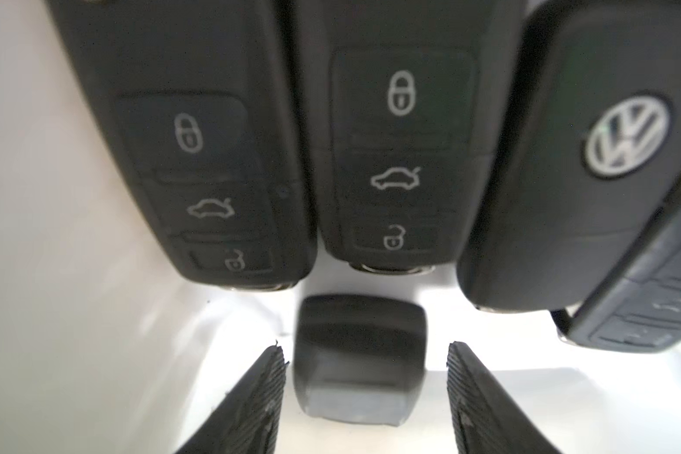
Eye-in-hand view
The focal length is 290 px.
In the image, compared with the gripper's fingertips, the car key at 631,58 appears higher.
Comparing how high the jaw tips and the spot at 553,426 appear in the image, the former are higher.
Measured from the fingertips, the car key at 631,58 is 9.5 cm away.
